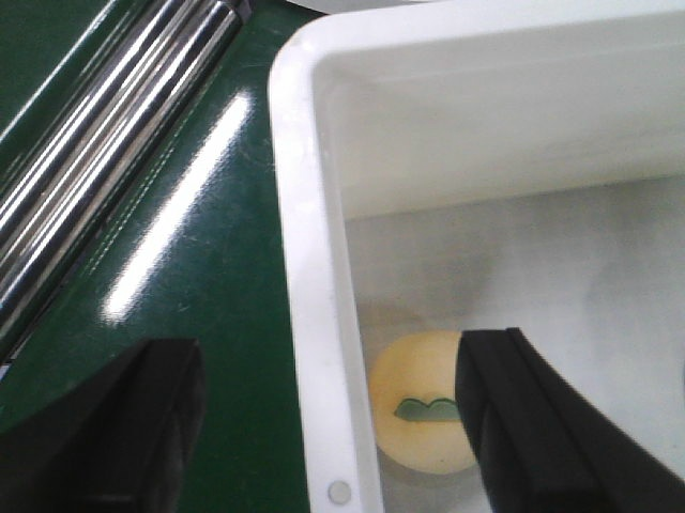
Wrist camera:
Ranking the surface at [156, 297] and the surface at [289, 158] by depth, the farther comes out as the surface at [156, 297].
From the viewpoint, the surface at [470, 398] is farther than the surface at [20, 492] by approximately 0.040 m.
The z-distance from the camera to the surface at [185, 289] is 0.380 m.
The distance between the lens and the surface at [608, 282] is 0.371 m.
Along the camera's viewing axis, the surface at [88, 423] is 0.079 m out.
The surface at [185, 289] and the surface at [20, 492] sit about 0.324 m from each other.
